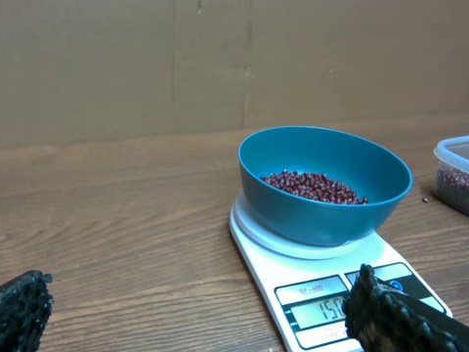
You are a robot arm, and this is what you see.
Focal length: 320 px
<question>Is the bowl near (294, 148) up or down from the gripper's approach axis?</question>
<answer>down</answer>
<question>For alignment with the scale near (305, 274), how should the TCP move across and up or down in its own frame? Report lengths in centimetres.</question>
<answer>9.4 centimetres right, 14.0 centimetres down</answer>
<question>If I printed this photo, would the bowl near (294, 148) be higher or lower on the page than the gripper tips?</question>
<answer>higher</answer>
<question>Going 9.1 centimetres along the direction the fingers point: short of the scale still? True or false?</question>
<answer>true</answer>
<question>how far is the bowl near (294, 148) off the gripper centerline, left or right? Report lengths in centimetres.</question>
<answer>11.3 centimetres right</answer>
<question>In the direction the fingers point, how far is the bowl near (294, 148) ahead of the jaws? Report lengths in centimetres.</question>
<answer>about 30.5 centimetres</answer>
